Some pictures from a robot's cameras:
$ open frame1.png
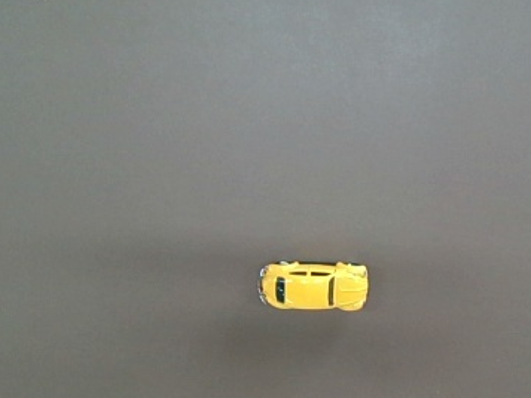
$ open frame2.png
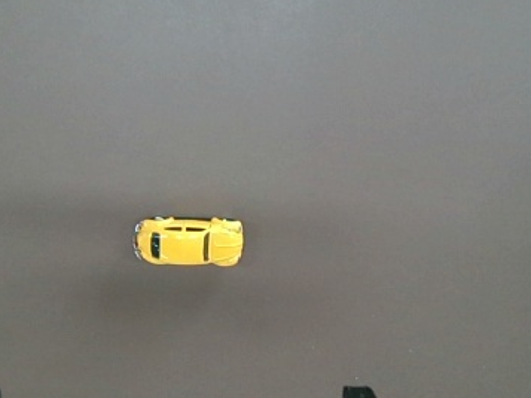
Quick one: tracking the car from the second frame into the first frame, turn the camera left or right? right
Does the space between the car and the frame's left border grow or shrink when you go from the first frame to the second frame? shrink
